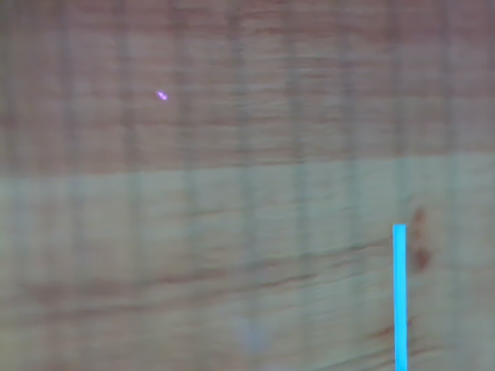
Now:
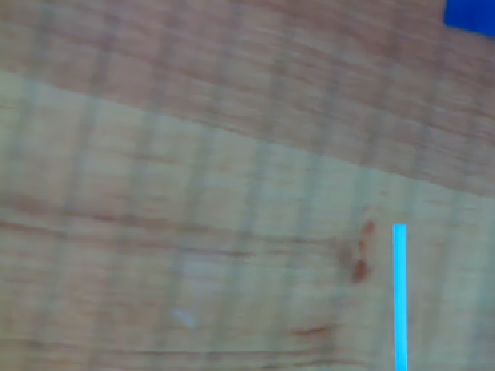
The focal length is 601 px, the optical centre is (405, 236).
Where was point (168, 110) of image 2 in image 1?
[199, 161]
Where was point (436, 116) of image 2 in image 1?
[455, 85]
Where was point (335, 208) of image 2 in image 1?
[383, 206]
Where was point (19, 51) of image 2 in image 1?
[45, 149]
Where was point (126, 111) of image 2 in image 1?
[161, 175]
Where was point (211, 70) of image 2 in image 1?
[226, 110]
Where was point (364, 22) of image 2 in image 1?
[357, 12]
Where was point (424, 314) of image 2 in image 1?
out of view
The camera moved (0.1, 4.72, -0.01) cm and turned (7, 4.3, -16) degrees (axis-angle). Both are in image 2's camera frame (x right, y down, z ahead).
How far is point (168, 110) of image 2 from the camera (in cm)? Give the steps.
In image 1: (199, 161)
Lens distortion: small
Corrected for the turn = (199, 161) rotated by (-7, -4.3, 16) degrees = (170, 172)
Shift in y = 172 - 110 = 62 px
Pixels from centre = 172 - 236 = -64 px
Depth = (focal length × move down - pixels from centre × move ahead) / shift = (601 × 4.72 - (-64) × (-0.01)) / 62 = (2836.72 - 0.64) / 62 = 2836.08 / 62 = 45.7 cm
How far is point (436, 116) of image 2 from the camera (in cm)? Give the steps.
In image 1: (455, 85)
Lens distortion: small
Corrected for the turn = (455, 85) rotated by (-7, -4.3, 16) degrees = (438, 174)
Shift in y = 174 - 116 = 58 px
Pixels from centre = 174 - 236 = -62 px
Depth = (focal length × move down - pixels from centre × move ahead) / shift = (601 × 4.72 - (-62) × (-0.01)) / 58 = (2836.72 - 0.62) / 58 = 2836.1 / 58 = 48.9 cm
